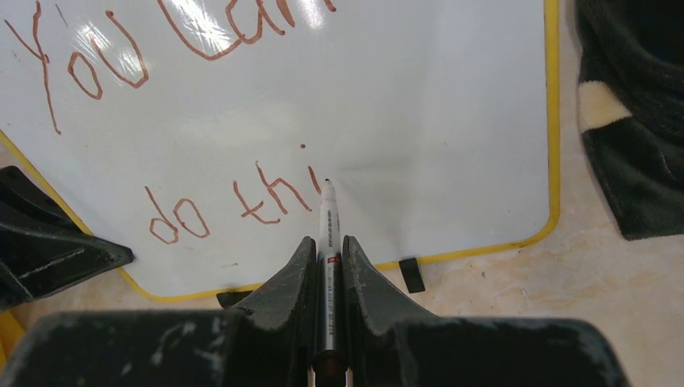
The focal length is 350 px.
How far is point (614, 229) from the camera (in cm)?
25.3
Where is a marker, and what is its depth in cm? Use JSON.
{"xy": [331, 364], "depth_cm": 8.4}
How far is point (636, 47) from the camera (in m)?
0.249
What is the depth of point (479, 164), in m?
0.212
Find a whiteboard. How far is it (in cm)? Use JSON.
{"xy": [189, 105], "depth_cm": 21.3}
